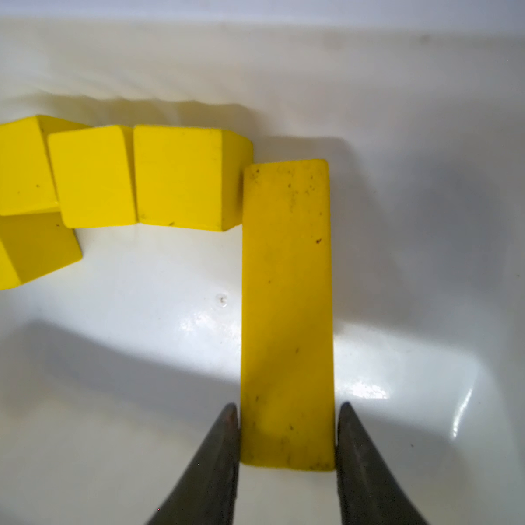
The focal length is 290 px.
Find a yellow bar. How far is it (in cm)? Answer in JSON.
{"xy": [287, 254], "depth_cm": 9.1}
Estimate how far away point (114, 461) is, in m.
0.14
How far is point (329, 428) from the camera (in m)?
0.08
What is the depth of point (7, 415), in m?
0.14
